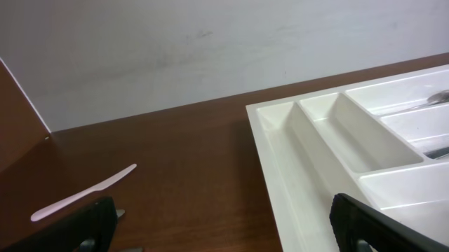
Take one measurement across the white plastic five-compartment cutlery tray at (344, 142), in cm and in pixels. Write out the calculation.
True size ≈ 17.9 cm
Edge pixels: (268, 191), (430, 158)
Size in pixels = sqrt((430 - 268)^2 + (191 - 158)^2) = 165 px
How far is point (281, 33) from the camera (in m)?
0.544
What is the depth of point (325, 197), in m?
0.282
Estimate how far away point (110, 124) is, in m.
0.627
